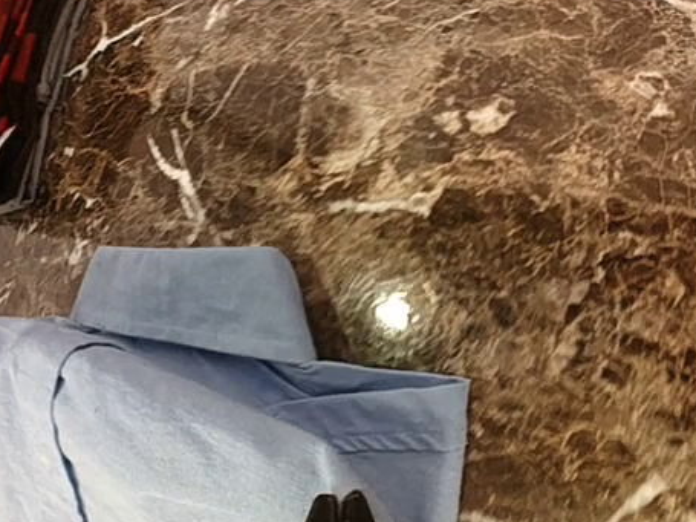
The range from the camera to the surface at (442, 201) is 17 centimeters.
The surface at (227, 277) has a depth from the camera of 21 centimeters.
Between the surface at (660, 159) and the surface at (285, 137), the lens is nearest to the surface at (660, 159).
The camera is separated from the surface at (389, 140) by 19 centimeters.
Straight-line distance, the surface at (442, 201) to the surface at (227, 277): 9 centimeters.
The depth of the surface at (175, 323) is 22 centimeters.
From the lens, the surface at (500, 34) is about 17 centimeters away.
